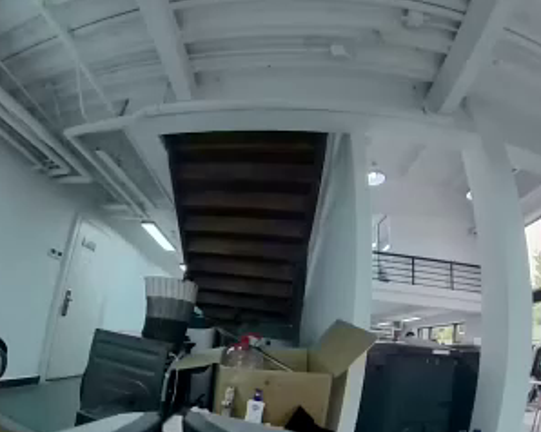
### Report the point-to-point distance between the surface at (245,53) and the surface at (247,200).
122 cm

### What's the distance from my viewpoint to the surface at (245,98)?
181 cm

### Work out how far the surface at (158,86) is from the surface at (245,98).
66 cm

### The surface at (327,258) is further than the surface at (158,86) by how much?
50 cm

### Camera-to-surface at (247,200) range?
254 cm

### In terms of distance to the camera, which is greater: the surface at (345,124) or the surface at (108,222)?
the surface at (108,222)

### Is the surface at (245,53) less than 400 cm away from where the picture was taken? Reply YES or NO.
YES

### How far off is the surface at (108,222) from the surface at (345,124)?
312 cm

